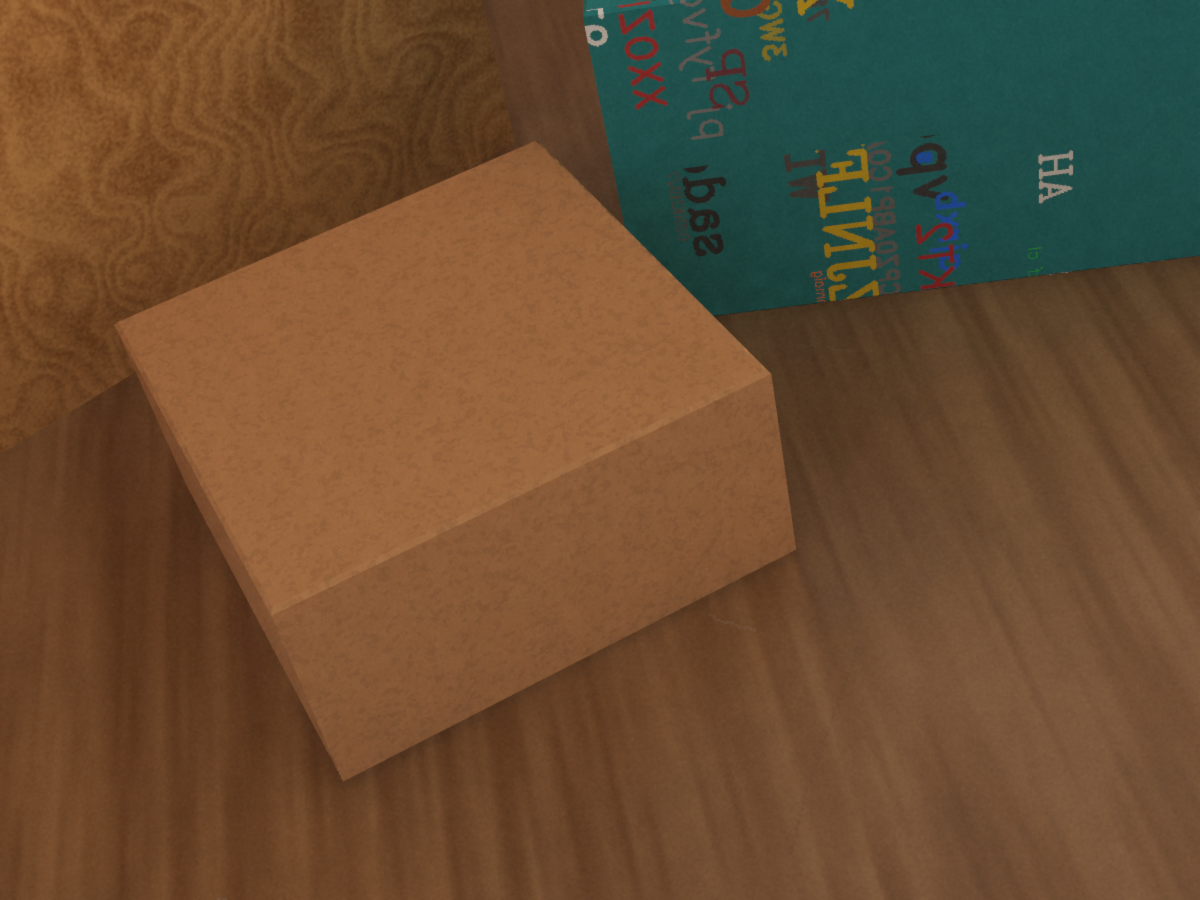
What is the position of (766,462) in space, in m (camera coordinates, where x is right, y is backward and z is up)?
(0.029, -0.319, -0.002)

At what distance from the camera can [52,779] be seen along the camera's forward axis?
32.7 cm

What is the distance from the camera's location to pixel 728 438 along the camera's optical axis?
0.31 metres

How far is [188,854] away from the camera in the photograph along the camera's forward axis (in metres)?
0.31

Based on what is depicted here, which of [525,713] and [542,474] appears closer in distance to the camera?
[542,474]

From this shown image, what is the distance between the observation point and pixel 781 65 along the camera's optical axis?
34.7cm

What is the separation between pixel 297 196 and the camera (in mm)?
417

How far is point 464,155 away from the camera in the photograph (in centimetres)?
44.3

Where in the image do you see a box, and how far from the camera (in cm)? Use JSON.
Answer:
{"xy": [463, 447], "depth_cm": 30.5}

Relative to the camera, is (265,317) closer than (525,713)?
No

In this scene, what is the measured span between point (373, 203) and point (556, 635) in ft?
0.50

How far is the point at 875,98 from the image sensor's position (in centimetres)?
35.2

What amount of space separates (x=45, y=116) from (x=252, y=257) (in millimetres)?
62

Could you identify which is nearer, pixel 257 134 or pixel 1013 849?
pixel 1013 849

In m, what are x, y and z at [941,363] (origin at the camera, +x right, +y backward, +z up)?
(0.068, -0.367, 0.017)

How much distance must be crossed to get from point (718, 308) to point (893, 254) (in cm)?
3.8

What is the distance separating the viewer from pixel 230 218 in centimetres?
40.7

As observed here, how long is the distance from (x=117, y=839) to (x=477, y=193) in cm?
13.7
